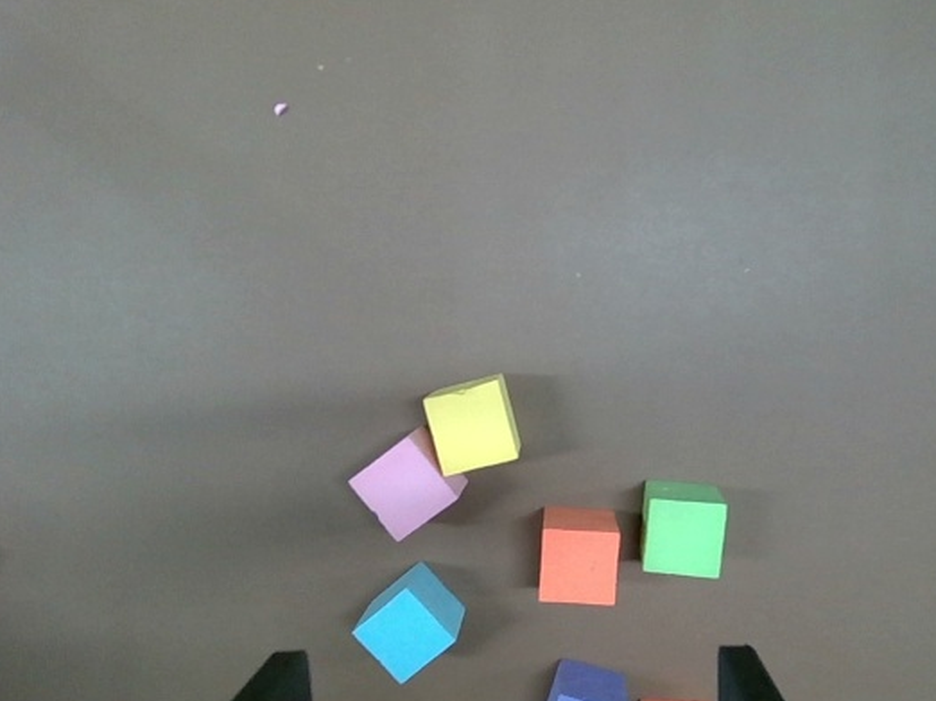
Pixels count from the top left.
Input: Suppose the light blue block at (411, 624) stays put and the green cube at (684, 531) is blown toward it. Would the green cube at (684, 531) drift to the right in the photo?
Output: no
Input: If someone pokes the left side of the light blue block at (411, 624) from the camera's perspective, does it slide farther or closer with respect to the green cube at (684, 531)?
Output: closer
Input: To keep a tool well away from the purple block at (404, 486), on which side of the orange block at (580, 536) should it wait, right or left in the image?
Output: right
Input: If you average the pixel positions of the orange block at (580, 536) and the purple block at (404, 486), is the result to the left or right of the orange block at (580, 536)?
Output: left
